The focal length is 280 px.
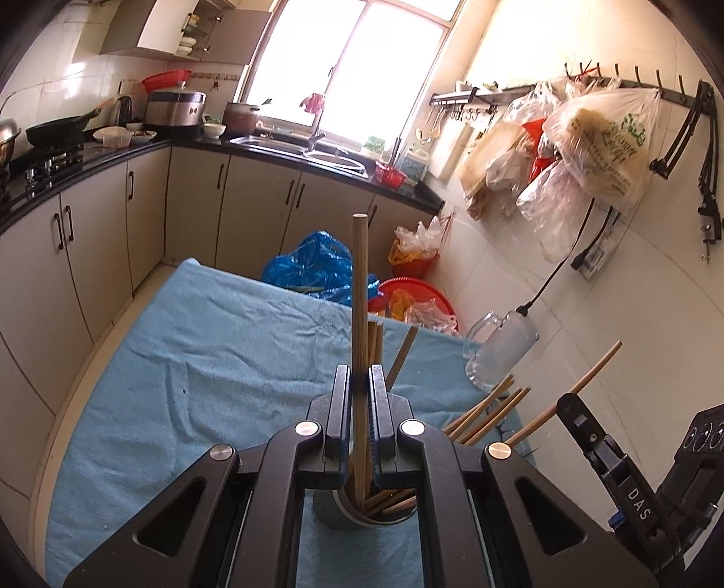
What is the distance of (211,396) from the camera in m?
0.298

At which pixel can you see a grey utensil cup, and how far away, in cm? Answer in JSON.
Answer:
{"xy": [360, 519], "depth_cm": 17.9}

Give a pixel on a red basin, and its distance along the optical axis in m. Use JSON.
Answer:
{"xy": [418, 295], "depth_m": 0.979}

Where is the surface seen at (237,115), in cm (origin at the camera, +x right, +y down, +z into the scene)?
(-70.3, -106.7, 122.1)

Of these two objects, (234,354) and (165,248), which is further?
(165,248)

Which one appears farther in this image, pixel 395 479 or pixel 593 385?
pixel 593 385

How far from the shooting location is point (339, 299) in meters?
0.689

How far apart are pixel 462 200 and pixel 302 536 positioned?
1276mm

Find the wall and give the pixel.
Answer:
[667, 219]

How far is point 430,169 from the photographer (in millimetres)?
1475

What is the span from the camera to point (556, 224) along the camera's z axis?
0.551 m

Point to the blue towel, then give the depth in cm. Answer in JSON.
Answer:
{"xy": [204, 362], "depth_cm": 32.9}

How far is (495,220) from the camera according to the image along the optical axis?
893 mm

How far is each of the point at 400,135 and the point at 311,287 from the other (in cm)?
139.4

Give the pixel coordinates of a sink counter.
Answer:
[316,154]

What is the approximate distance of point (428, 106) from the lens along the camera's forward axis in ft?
4.667

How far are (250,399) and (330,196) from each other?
1143 millimetres

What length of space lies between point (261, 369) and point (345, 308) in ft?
0.725

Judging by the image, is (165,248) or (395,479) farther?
(165,248)

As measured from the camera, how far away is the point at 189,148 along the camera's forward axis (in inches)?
40.53

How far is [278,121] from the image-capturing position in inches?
59.72

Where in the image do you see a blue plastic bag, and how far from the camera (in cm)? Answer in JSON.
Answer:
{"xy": [316, 266], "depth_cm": 85.8}

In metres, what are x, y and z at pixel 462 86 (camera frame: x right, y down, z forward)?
(0.498, -1.047, 0.987)
